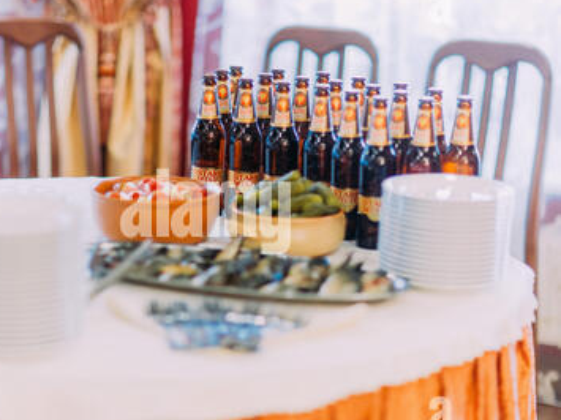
1. Depth of the wooden bowl of pickled cucumber at x=289, y=217 from the viewer? Reply in plain English.
It's 7.8 feet away.
2. depth from camera for pixel x=465, y=7
Reply in plain English.
Roughly 11.8 feet from the viewpoint.
3. which is nearer, the stack of white plate at x=5, y=277 or the brown beer bottle at x=373, y=174
Reply in plain English.
The stack of white plate is closest.
4. Work out which of the chair backrest at x=490, y=67 and the white plate at x=448, y=188 is closer to the camera. Reply in plain English.
The white plate is closer.
